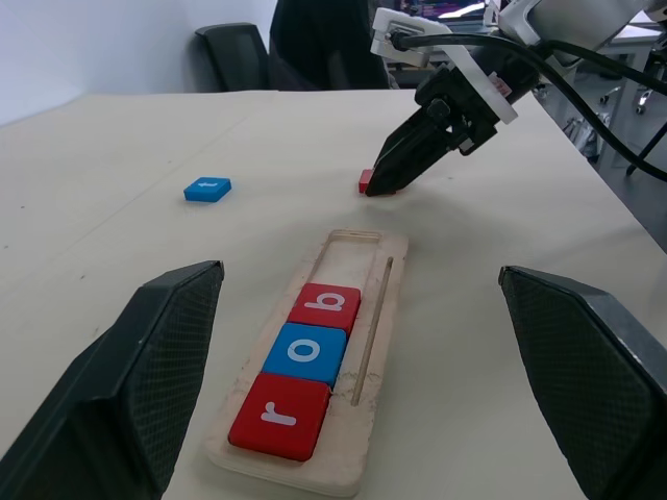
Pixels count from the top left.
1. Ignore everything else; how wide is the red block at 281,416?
around 3 centimetres
